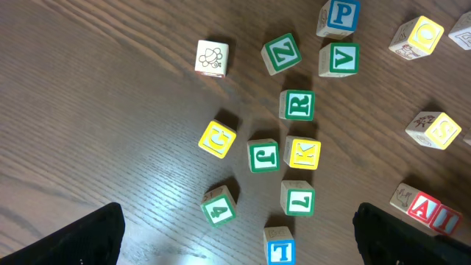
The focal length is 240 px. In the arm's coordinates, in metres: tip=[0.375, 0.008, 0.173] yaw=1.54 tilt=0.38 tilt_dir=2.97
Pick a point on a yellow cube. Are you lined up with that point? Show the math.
Yellow cube: at (218, 137)
Where the gripper would land: (227, 153)
Error right in the image ≈ -0.011 m
Error up in the image ≈ 0.018 m
Image right, in the arm's axes = (cos(yaw), sin(yaw)) = (cos(1.54), sin(1.54)) = (0.031, 1.000)
Image up, in the arm's axes = (-sin(yaw), cos(yaw)) = (-1.000, 0.031)
Move = error right × image right + error up × image up = -0.011 × (0.031, 1.000) + 0.018 × (-1.000, 0.031) = (-0.018, -0.010) m
Goal = tip + move = (0.375, 0.008) + (-0.018, -0.010) = (0.357, -0.002) m
Length of the move = √((-0.018)² + (-0.010)²) = 0.021 m
Lined up (within 0.02 m)? 0.021 ≥ 0.02, so no
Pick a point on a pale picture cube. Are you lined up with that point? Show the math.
Pale picture cube: at (213, 51)
Where the gripper would land: (227, 153)
Error right in the image ≈ -0.015 m
Error up in the image ≈ 0.104 m
Image right, in the arm's axes = (cos(yaw), sin(yaw)) = (cos(1.54), sin(1.54)) = (0.031, 1.000)
Image up, in the arm's axes = (-sin(yaw), cos(yaw)) = (-1.000, 0.031)
Move = error right × image right + error up × image up = -0.015 × (0.031, 1.000) + 0.104 × (-1.000, 0.031) = (-0.104, -0.012) m
Goal = tip + move = (0.375, 0.008) + (-0.104, -0.012) = (0.271, -0.004) m
Length of the move = √((-0.104)² + (-0.012)²) = 0.105 m
Lined up (within 0.02 m)? 0.105 ≥ 0.02, so no
